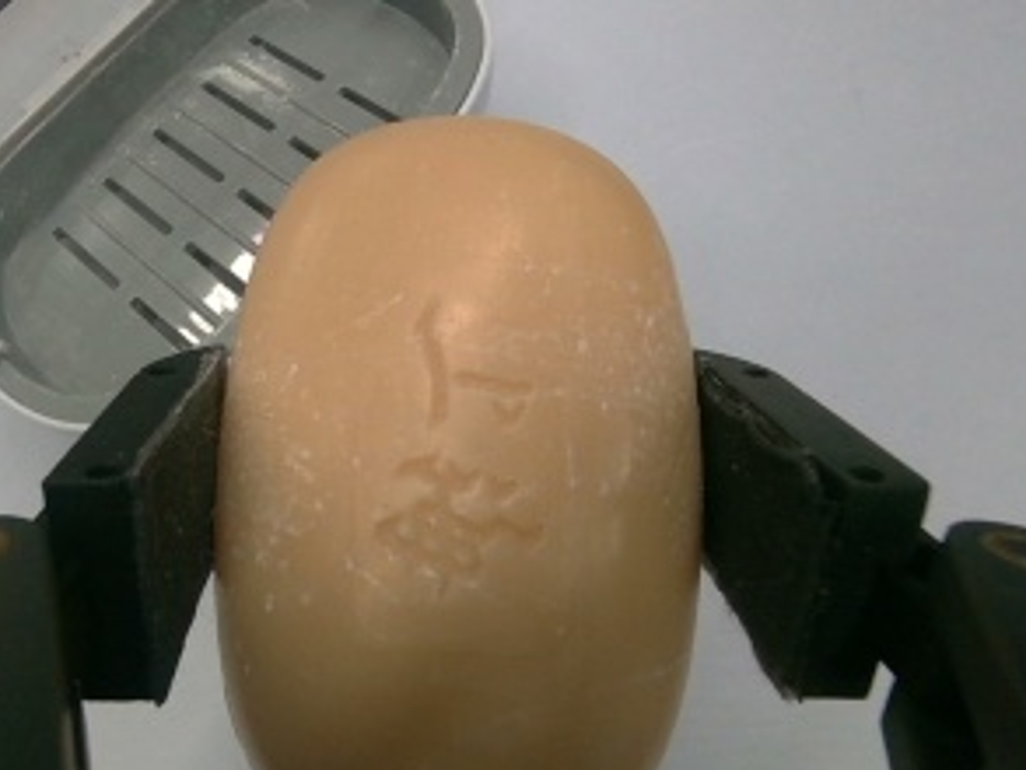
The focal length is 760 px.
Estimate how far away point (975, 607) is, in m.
0.061
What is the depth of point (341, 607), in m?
0.074
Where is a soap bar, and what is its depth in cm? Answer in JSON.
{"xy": [460, 453], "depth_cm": 7.5}
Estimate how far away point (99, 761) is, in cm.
17.5
